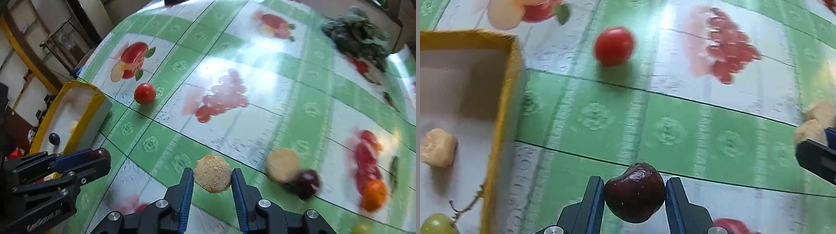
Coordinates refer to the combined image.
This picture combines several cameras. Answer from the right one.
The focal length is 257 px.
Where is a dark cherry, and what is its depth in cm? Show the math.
Position in the image: (634, 198)
Opposite edges: (610, 211), (662, 177)
Apparent span = √((662 - 610)² + (211 - 177)²) = 62 px
Physical span ≈ 2.8 cm
Distance = focal length × physical span / apparent span = 257 × 2.8 / 62 = 11.6 cm
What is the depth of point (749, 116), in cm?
19.1
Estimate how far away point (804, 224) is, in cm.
16.1
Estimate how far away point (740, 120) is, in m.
0.189
